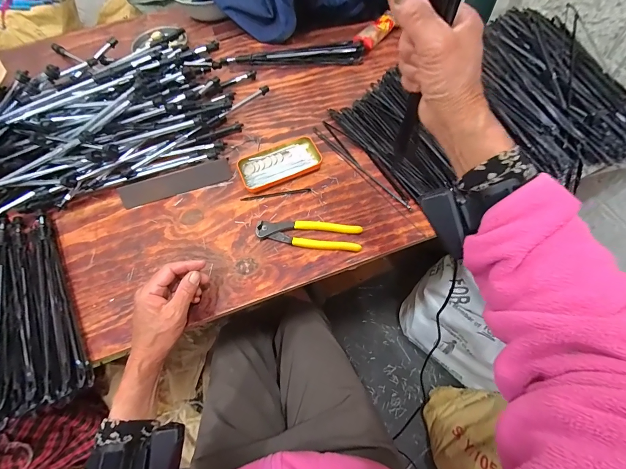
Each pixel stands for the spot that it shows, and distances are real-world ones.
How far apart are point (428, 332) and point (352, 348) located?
28.7cm

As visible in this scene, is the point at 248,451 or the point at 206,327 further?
the point at 206,327

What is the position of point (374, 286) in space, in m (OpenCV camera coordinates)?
(0.255, 0.213, 1.233)

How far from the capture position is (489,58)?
52.1 centimetres

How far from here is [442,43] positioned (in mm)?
243

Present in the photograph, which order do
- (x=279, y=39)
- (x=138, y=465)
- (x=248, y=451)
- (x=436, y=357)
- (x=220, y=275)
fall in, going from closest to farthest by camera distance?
(x=138, y=465)
(x=220, y=275)
(x=248, y=451)
(x=279, y=39)
(x=436, y=357)

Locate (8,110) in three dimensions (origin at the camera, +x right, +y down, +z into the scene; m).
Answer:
(-0.558, -0.228, 0.549)

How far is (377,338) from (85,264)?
3.137ft

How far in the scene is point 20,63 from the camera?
2.636 ft

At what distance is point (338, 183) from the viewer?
53.1 centimetres

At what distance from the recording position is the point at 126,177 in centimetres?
55.0

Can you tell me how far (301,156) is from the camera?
0.56 meters

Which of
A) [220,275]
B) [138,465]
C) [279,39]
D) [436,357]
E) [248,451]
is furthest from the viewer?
[436,357]

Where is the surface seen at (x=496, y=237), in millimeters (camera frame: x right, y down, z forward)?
(152, 3, 248)

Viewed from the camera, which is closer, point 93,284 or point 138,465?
point 138,465

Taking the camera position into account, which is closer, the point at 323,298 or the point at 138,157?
the point at 138,157

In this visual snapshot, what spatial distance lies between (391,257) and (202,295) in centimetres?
92.8

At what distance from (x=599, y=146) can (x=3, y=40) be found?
1935mm

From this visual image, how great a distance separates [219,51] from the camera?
76.7 centimetres

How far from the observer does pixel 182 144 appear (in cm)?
58.6

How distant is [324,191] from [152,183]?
0.31 m

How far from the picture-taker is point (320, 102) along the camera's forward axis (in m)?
0.65

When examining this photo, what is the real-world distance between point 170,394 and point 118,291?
0.41 meters
